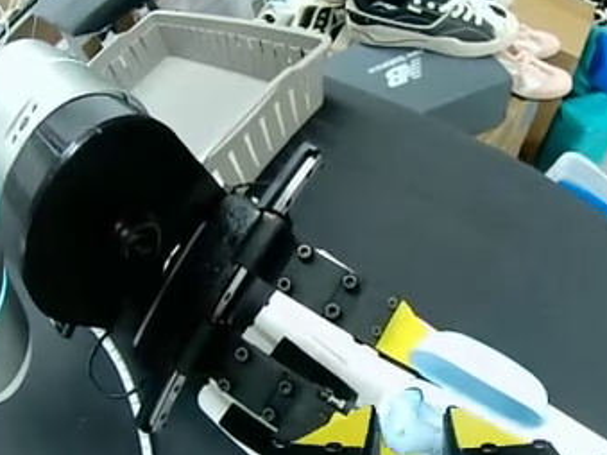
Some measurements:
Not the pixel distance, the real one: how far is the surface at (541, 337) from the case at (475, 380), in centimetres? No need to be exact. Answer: About 20 centimetres.
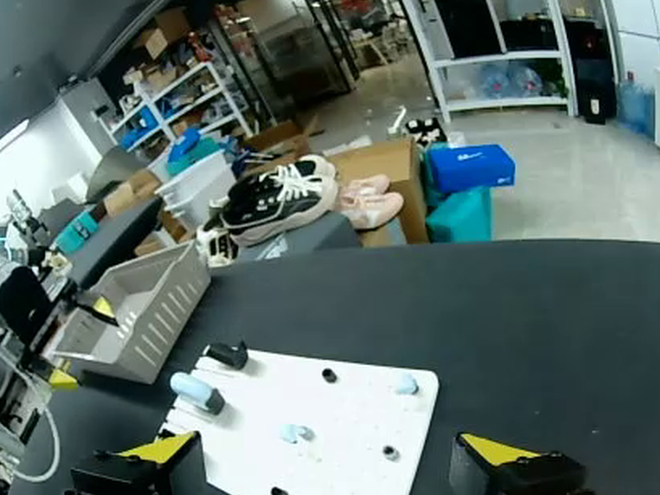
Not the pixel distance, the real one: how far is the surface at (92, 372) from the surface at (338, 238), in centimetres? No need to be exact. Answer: About 62 centimetres.
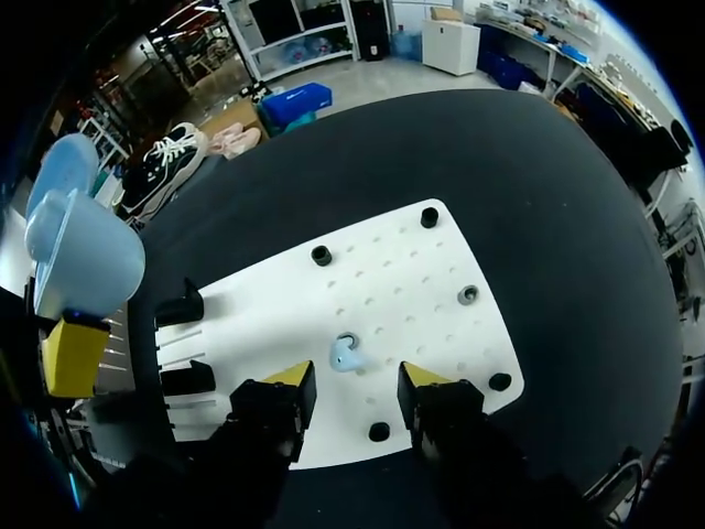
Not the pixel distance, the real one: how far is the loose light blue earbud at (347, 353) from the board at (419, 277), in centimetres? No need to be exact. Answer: About 7 centimetres.
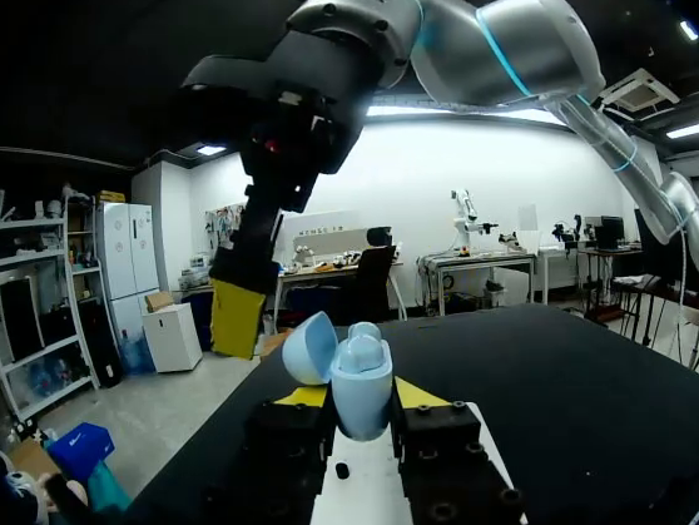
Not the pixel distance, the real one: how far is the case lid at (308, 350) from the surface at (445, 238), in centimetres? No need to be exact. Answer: About 309 centimetres.
